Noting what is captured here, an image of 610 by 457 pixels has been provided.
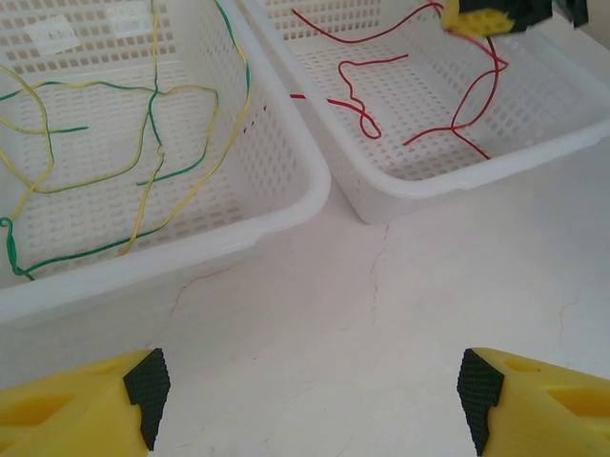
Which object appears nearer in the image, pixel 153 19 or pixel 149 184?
pixel 149 184

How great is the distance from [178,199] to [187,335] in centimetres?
12.2

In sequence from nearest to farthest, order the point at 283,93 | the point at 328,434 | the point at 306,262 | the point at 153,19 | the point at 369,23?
1. the point at 328,434
2. the point at 283,93
3. the point at 306,262
4. the point at 153,19
5. the point at 369,23

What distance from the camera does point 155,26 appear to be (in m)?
0.409

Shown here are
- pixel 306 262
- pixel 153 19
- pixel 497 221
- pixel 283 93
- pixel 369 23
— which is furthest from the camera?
pixel 369 23

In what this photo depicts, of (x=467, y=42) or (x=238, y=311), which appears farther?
(x=467, y=42)

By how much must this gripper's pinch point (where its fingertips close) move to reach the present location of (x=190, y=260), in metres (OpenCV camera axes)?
(-0.064, -0.017, 0.109)

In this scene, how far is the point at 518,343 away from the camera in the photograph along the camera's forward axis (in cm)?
30.2

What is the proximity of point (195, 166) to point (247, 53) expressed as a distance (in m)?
0.111

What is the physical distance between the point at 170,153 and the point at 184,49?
15.3cm

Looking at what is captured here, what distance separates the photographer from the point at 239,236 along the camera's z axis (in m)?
0.211

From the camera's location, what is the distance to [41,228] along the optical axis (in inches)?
12.01

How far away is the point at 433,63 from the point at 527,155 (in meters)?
0.246

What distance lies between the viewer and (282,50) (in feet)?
1.018

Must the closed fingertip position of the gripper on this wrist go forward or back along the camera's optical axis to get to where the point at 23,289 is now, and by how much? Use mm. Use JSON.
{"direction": "forward", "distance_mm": 86}

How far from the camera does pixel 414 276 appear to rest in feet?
1.068

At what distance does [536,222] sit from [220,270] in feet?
1.022

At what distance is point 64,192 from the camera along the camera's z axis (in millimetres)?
326

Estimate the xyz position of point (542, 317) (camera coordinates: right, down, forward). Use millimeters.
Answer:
(203, 77, 317)

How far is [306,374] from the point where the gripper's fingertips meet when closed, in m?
0.193

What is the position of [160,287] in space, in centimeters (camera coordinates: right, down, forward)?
(-11.5, 4.7, 29.7)

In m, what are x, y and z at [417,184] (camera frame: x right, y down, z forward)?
(0.073, -0.029, 0.244)

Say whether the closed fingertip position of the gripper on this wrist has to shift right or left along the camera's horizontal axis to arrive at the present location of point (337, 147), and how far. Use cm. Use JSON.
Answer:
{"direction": "right", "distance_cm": 2.1}

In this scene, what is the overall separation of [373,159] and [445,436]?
0.252 m

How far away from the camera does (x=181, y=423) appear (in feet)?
0.812

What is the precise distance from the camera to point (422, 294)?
1.041 feet

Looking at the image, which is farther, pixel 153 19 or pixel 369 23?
pixel 369 23
